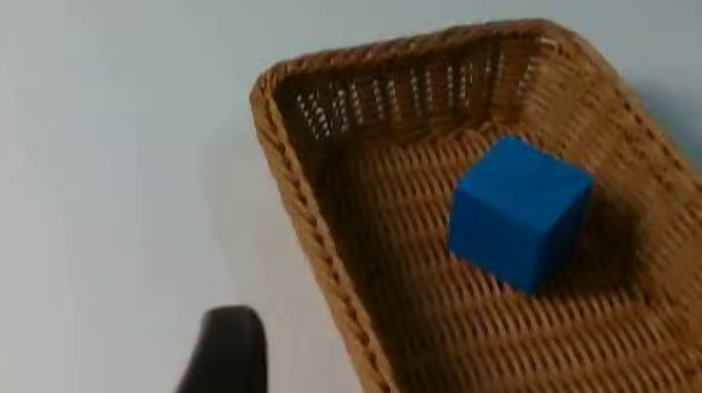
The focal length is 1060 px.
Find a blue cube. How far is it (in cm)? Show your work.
Pixel: (518, 213)
Edges: (484, 273), (550, 155)
Apparent span = √((550 − 484)² + (273 − 155)²) = 135 px
Real span ≈ 7.0 cm
Distance = focal length × real span ÷ apparent span = 1060 × 7.0 ÷ 135 = 55.0 cm
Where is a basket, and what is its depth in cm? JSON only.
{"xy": [413, 51], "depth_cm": 62.2}
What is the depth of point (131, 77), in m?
0.712
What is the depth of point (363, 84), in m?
0.624
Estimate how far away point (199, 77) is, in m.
0.708
